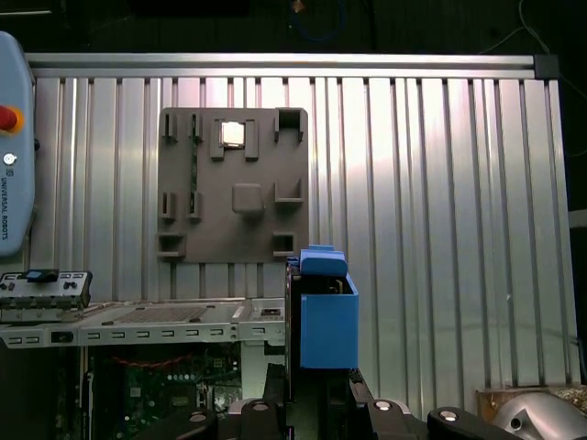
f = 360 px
From where the picture was taken, the spot at pixel (30,420) is about 0.413 m away.
The camera sees the spot at pixel (232,291) at a depth of 0.499 m.
The estimated depth of the spot at pixel (254,72) from the camera is 0.526 m.
The real-world distance between the spot at pixel (271,58) and the spot at pixel (255,43) is approximately 0.950 m.
Looking through the camera, the spot at pixel (255,43) is about 1.364 m away.
The depth of the spot at pixel (227,250) is 0.497 m.
The distance between the lens and the spot at pixel (238,46) is 1.359 m.
The spot at pixel (271,58) sits 0.529 m from the camera.
